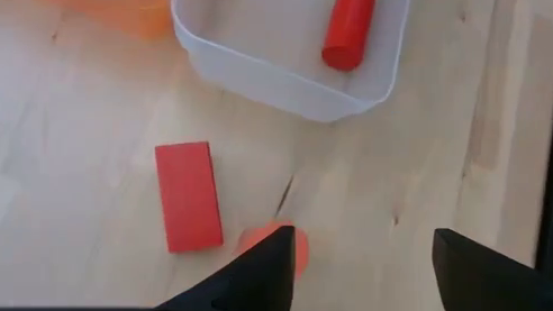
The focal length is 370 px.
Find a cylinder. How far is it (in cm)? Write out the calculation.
Location: (350, 21)
Edge pixels: (330, 18), (369, 28)
Span in pixels = √((369 − 330)² + (28 − 18)²) = 40 px
Real span ≈ 2.9 cm
Depth = focal length × real span ÷ span in pixels = 370 × 2.9 ÷ 40 = 26.8 cm
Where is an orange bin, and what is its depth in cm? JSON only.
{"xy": [125, 0], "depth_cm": 18.9}
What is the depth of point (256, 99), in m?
0.248
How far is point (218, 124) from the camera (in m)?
0.241
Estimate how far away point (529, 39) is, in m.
0.350
